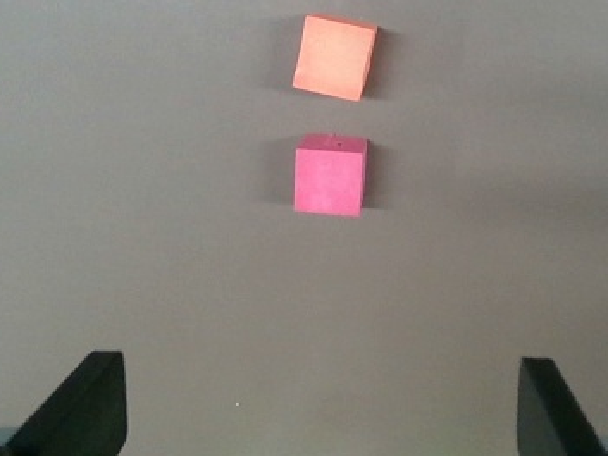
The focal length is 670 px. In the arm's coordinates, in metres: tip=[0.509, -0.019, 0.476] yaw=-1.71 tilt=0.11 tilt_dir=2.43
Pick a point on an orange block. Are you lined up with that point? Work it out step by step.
Orange block: at (335, 54)
Going straight down, the gripper lands at: (384, 118)
Offset right in the picture ≈ -0.039 m
Offset up in the picture ≈ 0.064 m
Picture right, in the arm's axes = (cos(yaw), sin(yaw)) = (cos(-1.71), sin(-1.71)) = (-0.139, -0.990)
Picture up, in the arm's axes = (-sin(yaw), cos(yaw)) = (0.990, -0.139)
Move = offset right × picture right + offset up × picture up = -0.039 × (-0.139, -0.990) + 0.064 × (0.990, -0.139) = (0.069, 0.030) m
New position = tip + move = (0.509, -0.019) + (0.069, 0.030) = (0.578, 0.011) m
Length of the move = √(0.069² + 0.030²) = 0.075 m
Lined up (within 0.02 m)? 0.075 ≥ 0.02, so no
